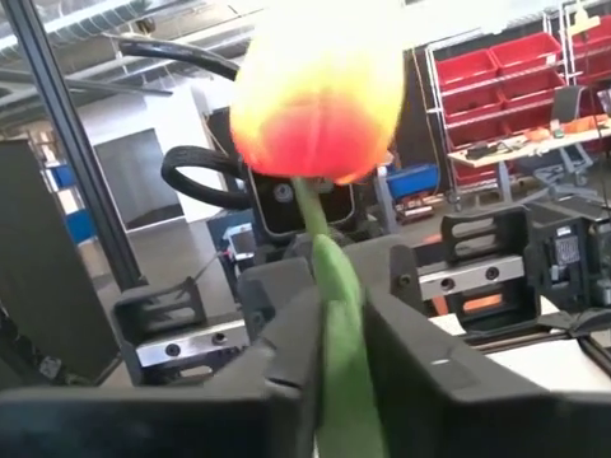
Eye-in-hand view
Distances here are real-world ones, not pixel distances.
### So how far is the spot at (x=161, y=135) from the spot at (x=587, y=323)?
4.98 m.

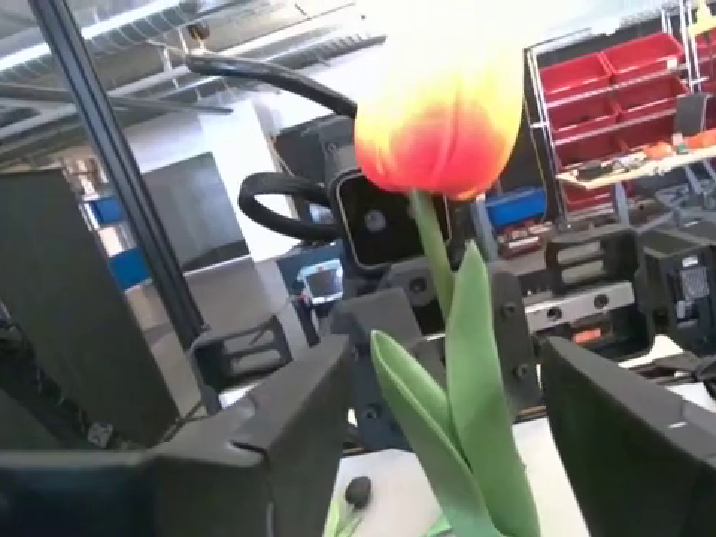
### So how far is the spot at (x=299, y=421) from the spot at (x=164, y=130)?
5.51 m.

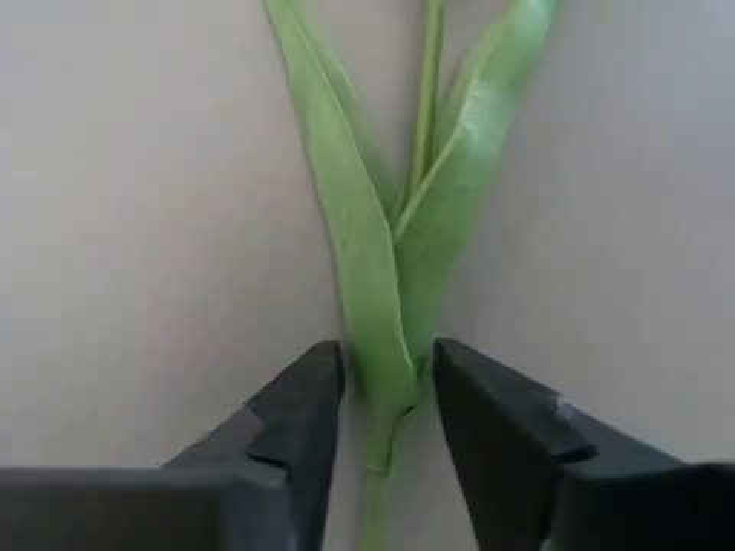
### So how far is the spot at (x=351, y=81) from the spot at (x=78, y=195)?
0.06 m.

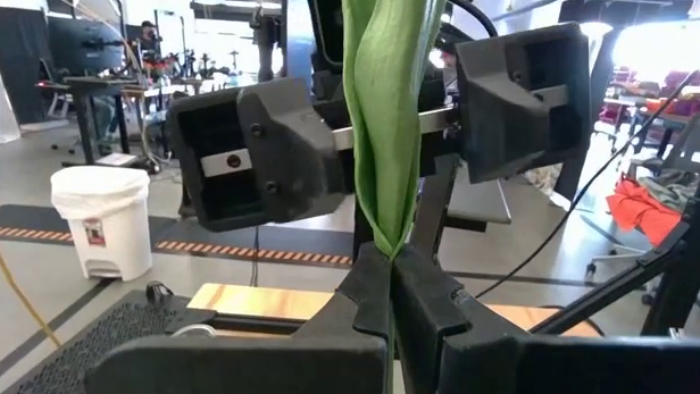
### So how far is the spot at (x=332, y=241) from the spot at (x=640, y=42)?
3.79 m.

